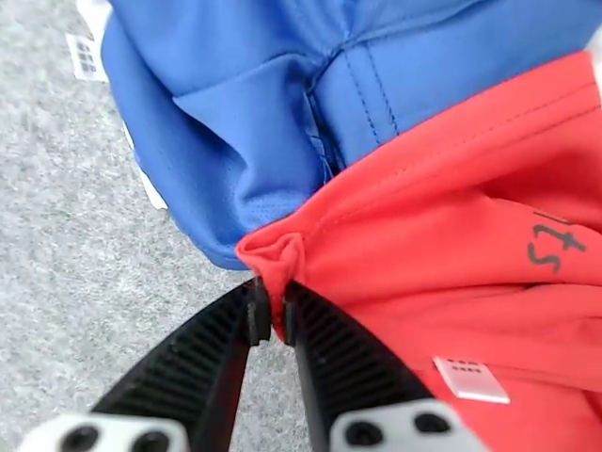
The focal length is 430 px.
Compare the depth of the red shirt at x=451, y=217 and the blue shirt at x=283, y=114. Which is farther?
I'd go with the red shirt.
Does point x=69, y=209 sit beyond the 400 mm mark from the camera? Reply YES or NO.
NO
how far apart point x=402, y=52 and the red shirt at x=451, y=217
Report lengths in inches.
It's about 2 in.
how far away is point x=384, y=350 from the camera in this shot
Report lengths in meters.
0.10 m or so.
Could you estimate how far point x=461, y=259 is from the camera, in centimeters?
That's 14 cm.
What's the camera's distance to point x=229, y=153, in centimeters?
13 cm, roughly.
